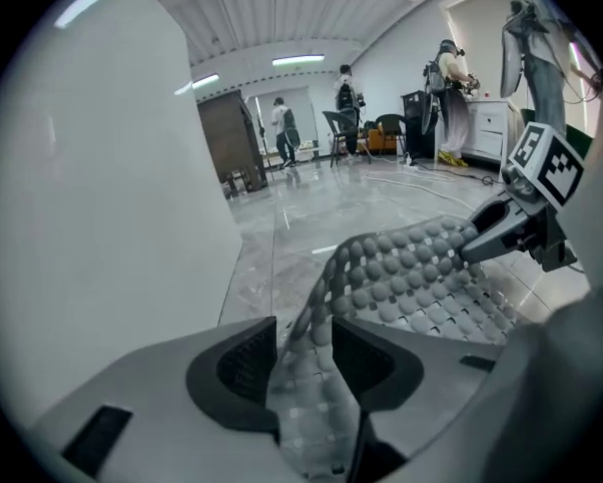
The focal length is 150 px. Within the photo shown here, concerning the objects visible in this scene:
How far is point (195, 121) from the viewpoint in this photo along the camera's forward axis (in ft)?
0.764

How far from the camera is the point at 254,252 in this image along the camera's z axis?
34.6 centimetres

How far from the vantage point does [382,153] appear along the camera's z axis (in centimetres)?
273.6

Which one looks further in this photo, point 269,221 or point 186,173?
point 269,221

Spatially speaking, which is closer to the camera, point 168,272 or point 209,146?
point 168,272

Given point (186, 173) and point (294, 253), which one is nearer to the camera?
point (186, 173)

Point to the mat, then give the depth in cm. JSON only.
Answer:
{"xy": [409, 269], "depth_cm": 17.2}

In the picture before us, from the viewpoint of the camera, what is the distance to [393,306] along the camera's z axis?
0.499ft

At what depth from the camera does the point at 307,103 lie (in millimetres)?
3944

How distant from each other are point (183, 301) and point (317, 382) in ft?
0.544

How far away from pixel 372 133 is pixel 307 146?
9.010ft

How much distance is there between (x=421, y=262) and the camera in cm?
17.1

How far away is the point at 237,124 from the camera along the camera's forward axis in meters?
0.853

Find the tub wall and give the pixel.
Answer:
(108, 188)

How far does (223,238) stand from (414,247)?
0.333 m

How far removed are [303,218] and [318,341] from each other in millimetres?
358

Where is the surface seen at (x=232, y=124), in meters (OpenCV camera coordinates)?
(-0.474, -0.803, 0.845)

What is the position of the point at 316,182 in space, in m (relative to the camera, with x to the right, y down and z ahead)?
(0.092, -0.377, 0.933)

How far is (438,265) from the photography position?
0.162 meters
